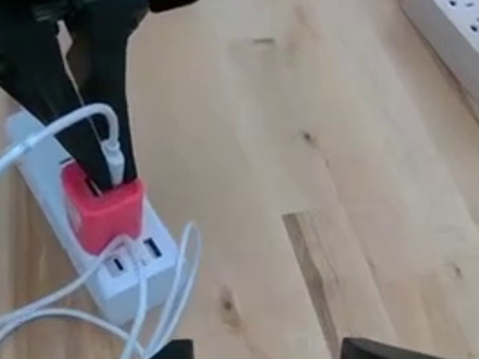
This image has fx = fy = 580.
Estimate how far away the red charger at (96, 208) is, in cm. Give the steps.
Actual span ≈ 3.6 cm
Opposite edges: (67, 208), (142, 208)
Span in the image = 142 − 67 = 75 px
Depth = focal length × actual span / span in the image = 580 × 3.6 / 75 = 27.8 cm
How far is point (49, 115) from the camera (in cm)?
25.5
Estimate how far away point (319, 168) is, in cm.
39.8
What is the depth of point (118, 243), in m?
0.300
